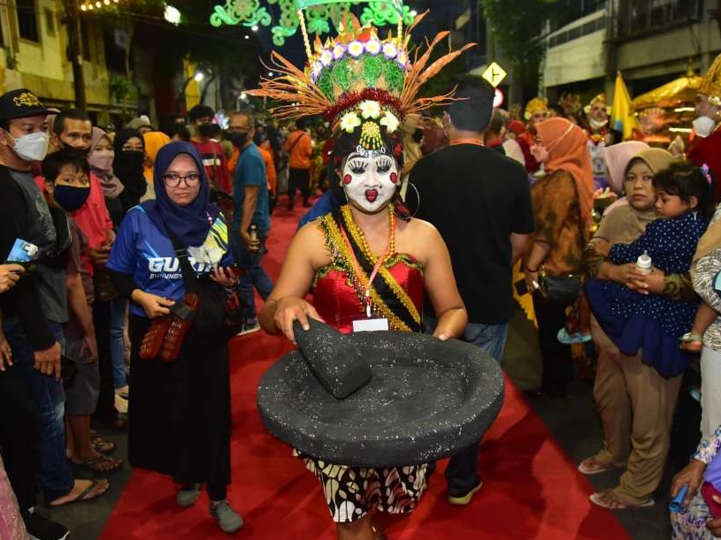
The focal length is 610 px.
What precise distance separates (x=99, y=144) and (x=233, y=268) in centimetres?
210

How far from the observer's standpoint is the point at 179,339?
278 cm

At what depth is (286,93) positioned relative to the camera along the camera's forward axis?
2523mm

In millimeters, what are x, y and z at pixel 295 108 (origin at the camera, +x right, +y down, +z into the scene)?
(-269, -670, 2552)

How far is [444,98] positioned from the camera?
281 centimetres

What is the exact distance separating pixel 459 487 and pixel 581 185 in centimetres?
201

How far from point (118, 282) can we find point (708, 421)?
8.99 ft

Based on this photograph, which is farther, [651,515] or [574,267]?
[574,267]

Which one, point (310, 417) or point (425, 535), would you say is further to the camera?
point (425, 535)

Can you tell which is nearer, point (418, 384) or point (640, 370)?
point (418, 384)

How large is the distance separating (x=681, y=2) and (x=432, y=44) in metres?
16.9

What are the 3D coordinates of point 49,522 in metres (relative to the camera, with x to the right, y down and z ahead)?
(-1.54, 1.26, 2.96)

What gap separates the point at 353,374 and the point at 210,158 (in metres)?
5.28

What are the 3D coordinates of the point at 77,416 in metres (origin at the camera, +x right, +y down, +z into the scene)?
(-1.65, 0.86, 3.51)

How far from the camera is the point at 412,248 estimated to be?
2.40m

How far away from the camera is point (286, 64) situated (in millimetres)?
2509

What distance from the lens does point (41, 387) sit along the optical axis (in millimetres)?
2831

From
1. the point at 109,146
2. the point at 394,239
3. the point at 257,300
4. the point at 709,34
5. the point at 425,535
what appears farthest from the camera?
the point at 709,34

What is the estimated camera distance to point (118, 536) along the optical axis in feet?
9.83

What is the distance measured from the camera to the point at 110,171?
4.45m

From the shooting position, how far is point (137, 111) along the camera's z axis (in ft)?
90.9

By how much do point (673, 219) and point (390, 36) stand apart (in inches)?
64.0

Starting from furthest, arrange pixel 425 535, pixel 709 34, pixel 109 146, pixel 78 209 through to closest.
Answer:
1. pixel 709 34
2. pixel 109 146
3. pixel 78 209
4. pixel 425 535
